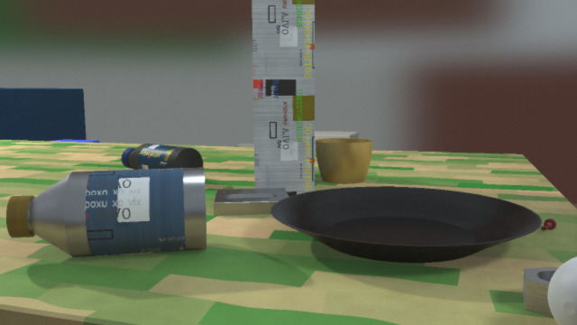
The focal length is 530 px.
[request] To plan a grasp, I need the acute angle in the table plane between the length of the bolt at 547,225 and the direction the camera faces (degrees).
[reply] 41
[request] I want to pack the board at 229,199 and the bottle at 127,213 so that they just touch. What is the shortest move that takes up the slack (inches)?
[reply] 3.1
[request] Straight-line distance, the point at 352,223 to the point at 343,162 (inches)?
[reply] 8.6
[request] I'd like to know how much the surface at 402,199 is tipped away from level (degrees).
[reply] 29
